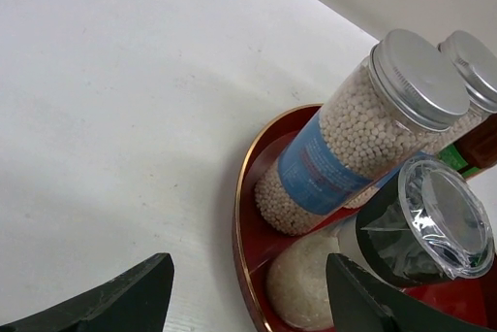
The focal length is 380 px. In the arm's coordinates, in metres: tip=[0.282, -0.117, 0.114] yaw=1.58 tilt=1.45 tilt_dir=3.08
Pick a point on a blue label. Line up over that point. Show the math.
Blue label: pixel (316, 180)
Where the gripper would land: (167, 326)
Offset right in the image ≈ 0.061 m
Offset up in the image ≈ 0.081 m
Image right, in the arm's axes = (cos(yaw), sin(yaw)) = (cos(1.58), sin(1.58)) = (-0.009, 1.000)
Image up, in the arm's axes = (-sin(yaw), cos(yaw)) = (-1.000, -0.009)
Move = offset right × image right + offset up × image up = 0.061 × (-0.009, 1.000) + 0.081 × (-1.000, -0.009) = (-0.082, 0.060) m
New position = tip + move = (0.282, -0.117) + (-0.082, 0.060) = (0.200, -0.057) m
Distance to move = √((-0.082)² + 0.060²) = 0.102 m
Already lined up (within 0.02 m)? 0.102 ≥ 0.02, so no
